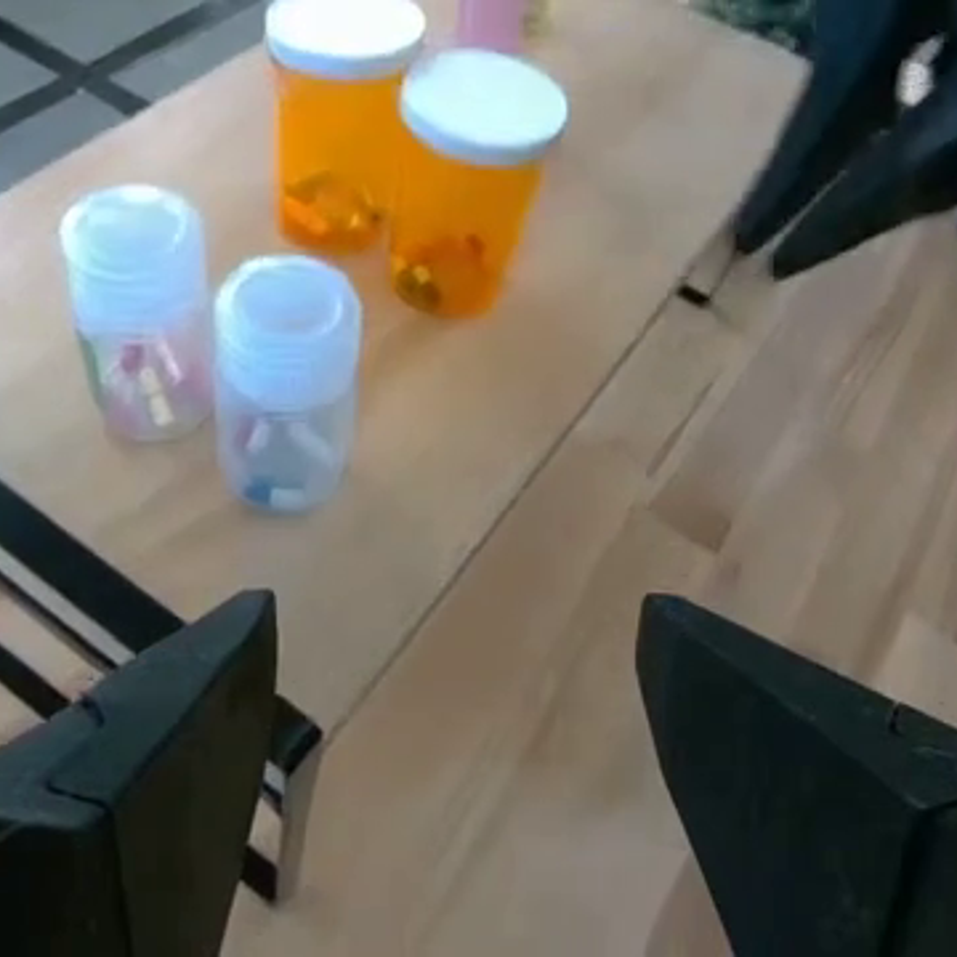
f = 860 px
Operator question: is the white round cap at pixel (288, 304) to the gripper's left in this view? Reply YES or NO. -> YES
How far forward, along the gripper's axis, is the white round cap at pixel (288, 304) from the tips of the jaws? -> roughly 10.3cm
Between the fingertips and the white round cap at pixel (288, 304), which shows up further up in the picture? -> the white round cap at pixel (288, 304)
